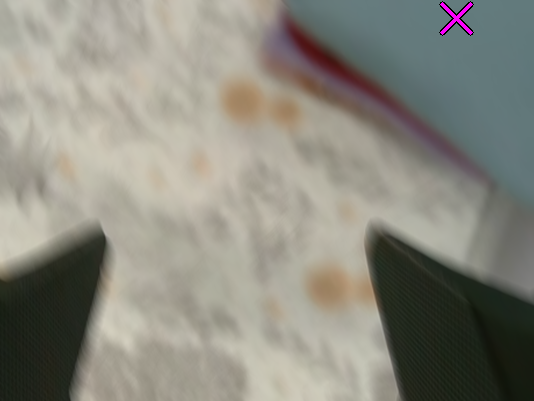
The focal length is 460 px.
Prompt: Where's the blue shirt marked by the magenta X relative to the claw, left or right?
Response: right

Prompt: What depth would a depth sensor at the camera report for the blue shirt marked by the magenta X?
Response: approx. 0.357 m

